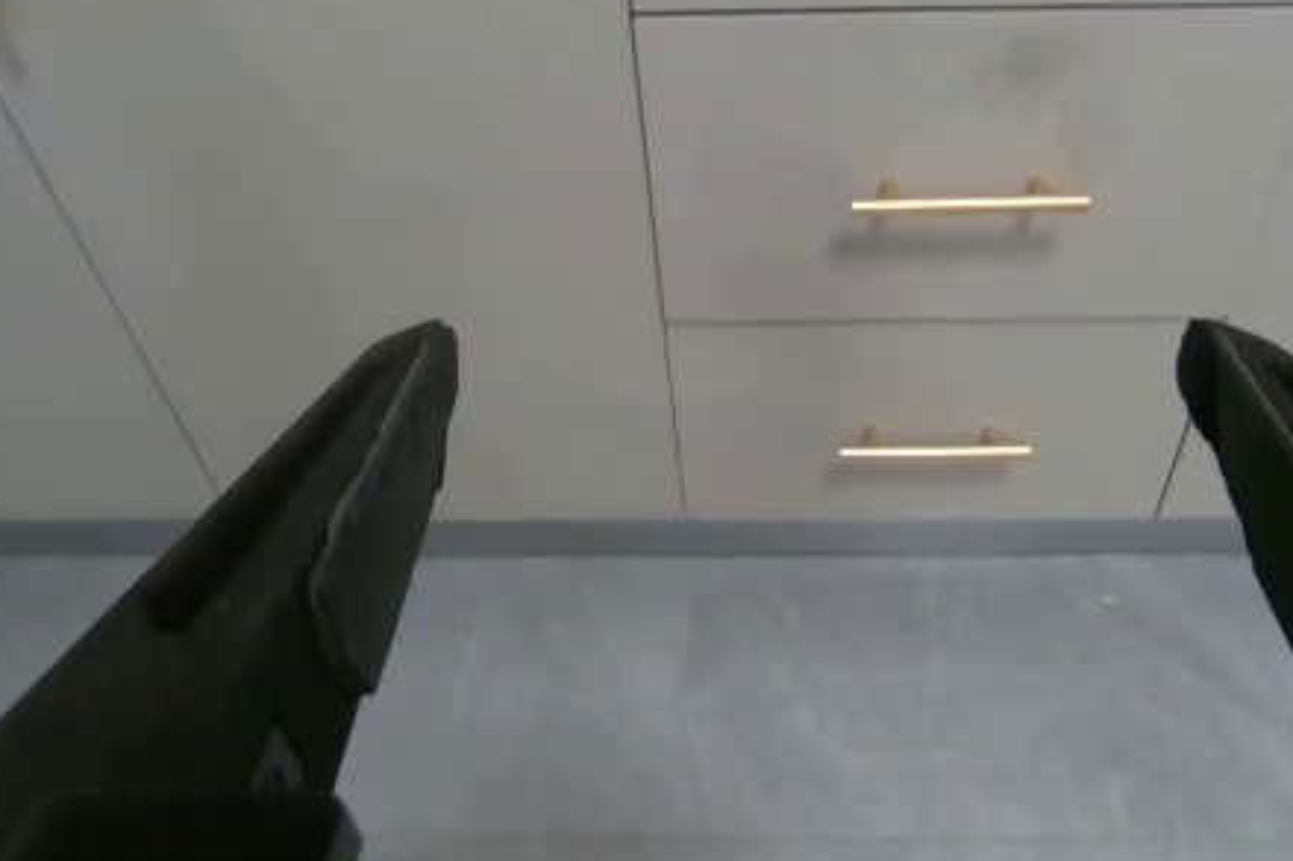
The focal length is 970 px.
1. I'm curious how long the drawer at pixel (1126, 104) is.
It's 39 cm long.
2. how far away is the drawer at pixel (1126, 104) from the camera in this shot
The drawer at pixel (1126, 104) sits about 57 cm away.
